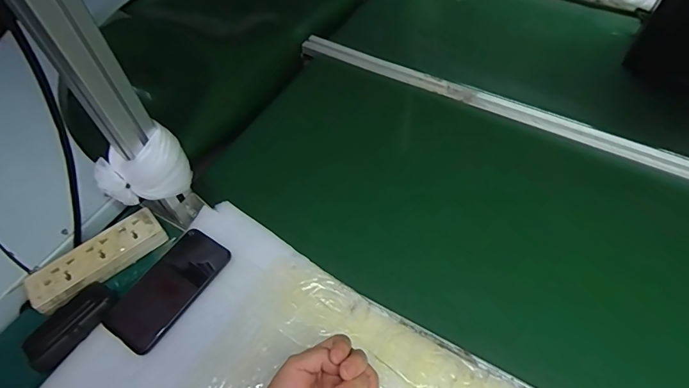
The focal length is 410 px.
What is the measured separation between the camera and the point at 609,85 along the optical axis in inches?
33.69

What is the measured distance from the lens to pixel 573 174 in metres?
0.704

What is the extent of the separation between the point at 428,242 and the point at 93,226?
56.6 centimetres

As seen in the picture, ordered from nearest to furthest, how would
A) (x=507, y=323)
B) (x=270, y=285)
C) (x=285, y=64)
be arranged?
1. (x=270, y=285)
2. (x=507, y=323)
3. (x=285, y=64)

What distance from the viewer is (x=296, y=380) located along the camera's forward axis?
38.5cm

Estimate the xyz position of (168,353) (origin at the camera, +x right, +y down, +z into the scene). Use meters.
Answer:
(-0.211, 0.192, 0.489)

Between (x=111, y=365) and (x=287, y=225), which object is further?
(x=287, y=225)

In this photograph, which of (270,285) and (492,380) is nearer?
(492,380)

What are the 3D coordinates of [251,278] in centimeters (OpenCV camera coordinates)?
(-12.3, 11.2, 53.7)

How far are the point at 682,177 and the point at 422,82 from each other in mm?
436

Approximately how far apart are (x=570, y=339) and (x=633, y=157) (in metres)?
0.320

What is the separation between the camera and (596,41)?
884 mm

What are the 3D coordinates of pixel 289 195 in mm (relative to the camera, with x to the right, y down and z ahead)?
(-98, 3, 724)

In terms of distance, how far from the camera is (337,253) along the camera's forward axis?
77.8 centimetres

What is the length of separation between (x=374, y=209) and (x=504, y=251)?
0.254 m

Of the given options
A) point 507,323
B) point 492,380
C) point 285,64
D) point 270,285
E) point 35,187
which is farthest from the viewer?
point 285,64

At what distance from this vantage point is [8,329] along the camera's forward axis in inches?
20.77

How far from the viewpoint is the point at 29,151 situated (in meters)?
0.688

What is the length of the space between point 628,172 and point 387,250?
424mm

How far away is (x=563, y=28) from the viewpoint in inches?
36.27

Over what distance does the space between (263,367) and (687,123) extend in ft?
2.886

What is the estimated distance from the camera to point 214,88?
824 mm

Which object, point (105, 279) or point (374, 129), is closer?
point (105, 279)
